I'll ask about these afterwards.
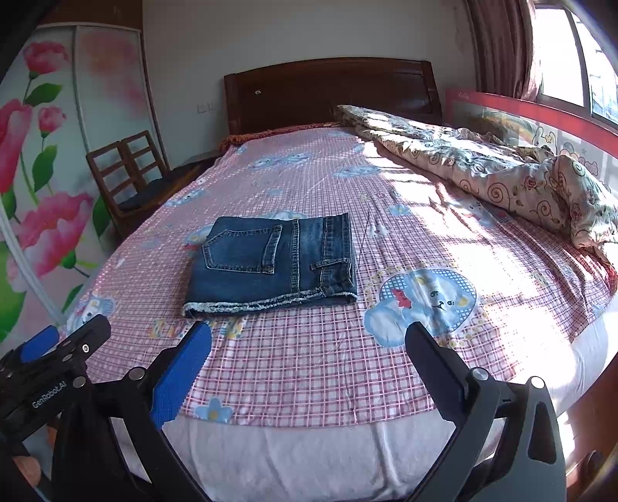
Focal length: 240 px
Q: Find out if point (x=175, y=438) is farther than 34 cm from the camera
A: no
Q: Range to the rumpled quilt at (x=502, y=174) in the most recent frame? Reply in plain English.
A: Relative to the camera, the rumpled quilt at (x=502, y=174) in the most recent frame sits at a depth of 44.0 cm.
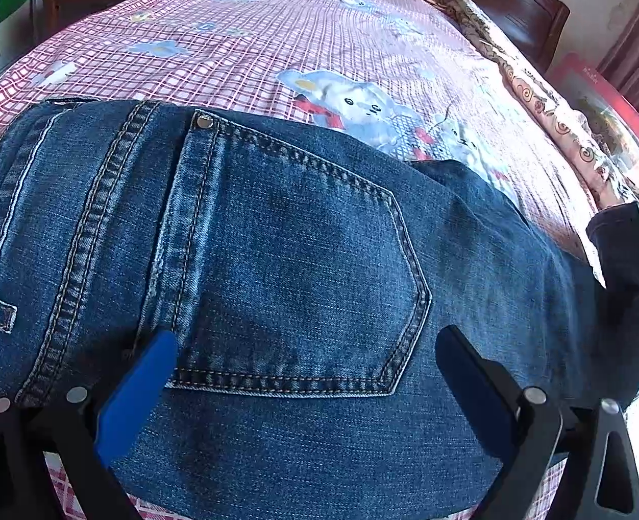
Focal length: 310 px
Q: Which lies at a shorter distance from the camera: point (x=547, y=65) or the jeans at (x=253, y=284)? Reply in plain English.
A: Looking at point (x=547, y=65) and the jeans at (x=253, y=284), the camera sits closer to the jeans at (x=253, y=284).
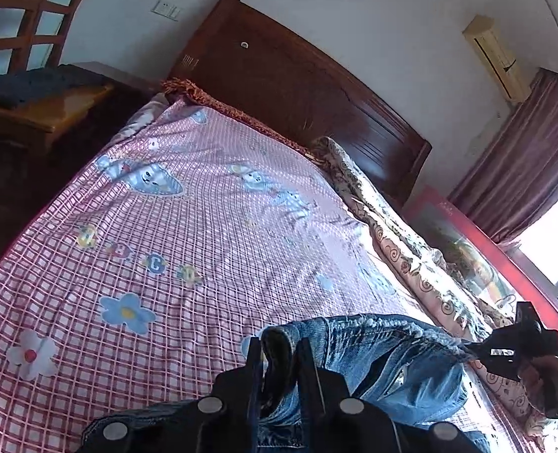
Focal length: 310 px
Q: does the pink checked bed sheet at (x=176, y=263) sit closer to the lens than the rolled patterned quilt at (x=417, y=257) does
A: yes
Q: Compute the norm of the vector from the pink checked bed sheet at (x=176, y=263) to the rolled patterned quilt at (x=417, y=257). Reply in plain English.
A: The distance of the pink checked bed sheet at (x=176, y=263) from the rolled patterned quilt at (x=417, y=257) is about 95.6 cm.
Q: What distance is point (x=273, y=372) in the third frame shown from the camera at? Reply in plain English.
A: Point (x=273, y=372) in the third frame shown appears at a camera distance of 11.3 cm.
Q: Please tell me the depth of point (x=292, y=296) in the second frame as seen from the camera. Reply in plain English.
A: Point (x=292, y=296) in the second frame has a depth from the camera of 13.4 cm.
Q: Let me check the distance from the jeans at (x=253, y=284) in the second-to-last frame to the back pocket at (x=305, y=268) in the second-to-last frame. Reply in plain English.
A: Going straight from the jeans at (x=253, y=284) in the second-to-last frame to the back pocket at (x=305, y=268) in the second-to-last frame covers 2.4 cm.
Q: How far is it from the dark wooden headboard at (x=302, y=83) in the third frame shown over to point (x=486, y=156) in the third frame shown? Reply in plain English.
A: A straight line from the dark wooden headboard at (x=302, y=83) in the third frame shown to point (x=486, y=156) in the third frame shown would be 188.2 cm long.
